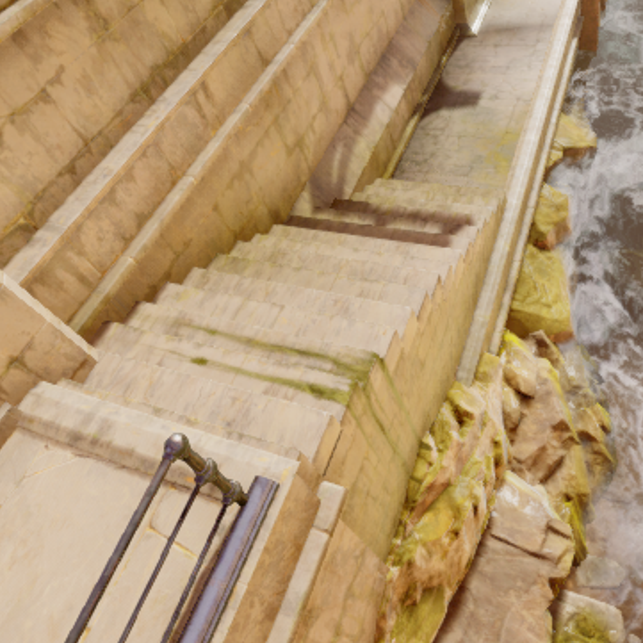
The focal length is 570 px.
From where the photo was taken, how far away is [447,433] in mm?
6624

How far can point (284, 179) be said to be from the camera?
7790 mm

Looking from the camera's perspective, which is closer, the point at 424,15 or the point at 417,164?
the point at 417,164

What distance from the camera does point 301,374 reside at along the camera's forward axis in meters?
4.71

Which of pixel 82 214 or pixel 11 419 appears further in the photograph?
pixel 82 214

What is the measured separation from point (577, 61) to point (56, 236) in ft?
42.6

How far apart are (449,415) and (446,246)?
2.03m

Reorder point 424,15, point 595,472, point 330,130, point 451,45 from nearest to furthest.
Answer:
point 595,472
point 330,130
point 424,15
point 451,45

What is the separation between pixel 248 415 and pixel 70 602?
1436mm

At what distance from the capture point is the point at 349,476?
478 centimetres

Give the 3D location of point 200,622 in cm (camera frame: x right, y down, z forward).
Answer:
(-59, 152, 335)

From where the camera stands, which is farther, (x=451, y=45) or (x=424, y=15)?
(x=451, y=45)

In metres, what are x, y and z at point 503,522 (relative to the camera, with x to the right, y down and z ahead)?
(2.16, 2.30, 6.89)

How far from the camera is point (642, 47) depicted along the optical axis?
1301cm

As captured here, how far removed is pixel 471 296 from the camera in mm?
7427

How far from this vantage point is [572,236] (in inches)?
381

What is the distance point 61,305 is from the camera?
5.30 meters

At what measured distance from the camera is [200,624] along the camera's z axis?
3342mm

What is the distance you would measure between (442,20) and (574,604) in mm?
10224

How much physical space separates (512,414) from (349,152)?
15.2ft

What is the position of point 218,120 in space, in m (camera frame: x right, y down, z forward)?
(-1.16, -2.32, 6.41)

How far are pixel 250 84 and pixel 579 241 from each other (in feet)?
22.6

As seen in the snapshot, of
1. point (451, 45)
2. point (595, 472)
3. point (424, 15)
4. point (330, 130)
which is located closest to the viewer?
point (595, 472)
